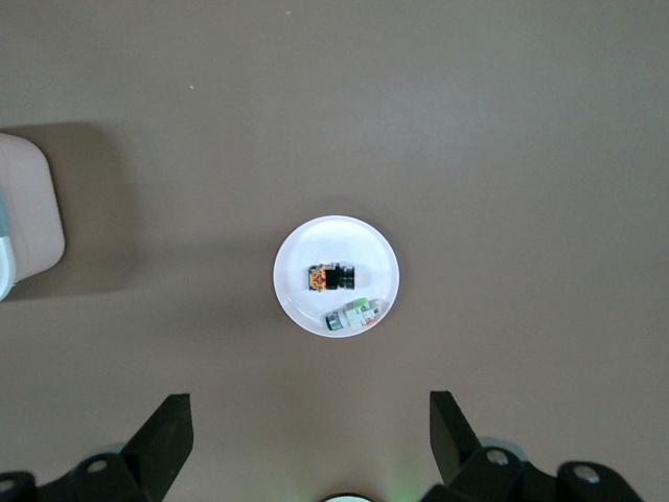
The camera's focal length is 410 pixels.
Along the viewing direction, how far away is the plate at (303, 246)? 597 mm
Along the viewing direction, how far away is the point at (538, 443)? 654 mm
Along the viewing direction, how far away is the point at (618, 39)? 536 mm
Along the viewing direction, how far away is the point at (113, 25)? 553 mm
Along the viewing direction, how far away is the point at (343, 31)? 546 mm
